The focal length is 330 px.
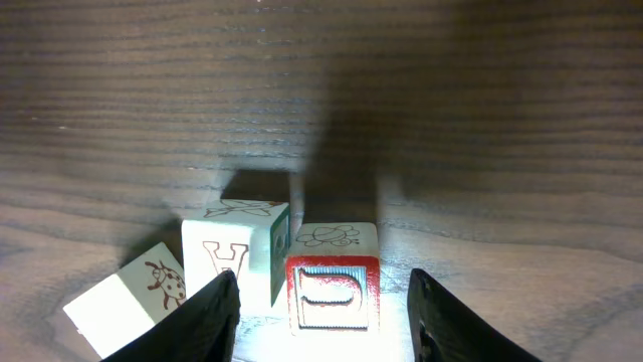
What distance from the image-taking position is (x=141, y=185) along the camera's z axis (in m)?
0.138

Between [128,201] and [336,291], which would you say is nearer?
[336,291]

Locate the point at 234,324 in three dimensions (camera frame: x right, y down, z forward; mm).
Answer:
(-24, 41, 91)

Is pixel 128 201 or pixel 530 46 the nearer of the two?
pixel 530 46

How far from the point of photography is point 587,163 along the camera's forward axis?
0.113 m

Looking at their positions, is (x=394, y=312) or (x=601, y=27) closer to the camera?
(x=601, y=27)

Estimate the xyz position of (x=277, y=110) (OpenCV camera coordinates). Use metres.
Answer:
(-0.015, -0.026, 0.124)

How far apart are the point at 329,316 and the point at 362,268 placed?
2.0 cm

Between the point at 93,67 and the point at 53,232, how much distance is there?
79 mm

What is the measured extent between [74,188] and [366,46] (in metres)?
0.138

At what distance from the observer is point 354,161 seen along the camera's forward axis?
0.124m

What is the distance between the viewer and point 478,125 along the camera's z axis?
11.6 cm

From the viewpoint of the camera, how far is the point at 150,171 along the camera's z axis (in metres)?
0.136

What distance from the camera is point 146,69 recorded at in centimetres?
12.8

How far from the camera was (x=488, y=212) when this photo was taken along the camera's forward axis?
121 mm

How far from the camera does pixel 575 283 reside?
122 mm

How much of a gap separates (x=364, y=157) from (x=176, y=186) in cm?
7.9

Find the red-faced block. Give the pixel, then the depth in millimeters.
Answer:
[332,293], 102 millimeters
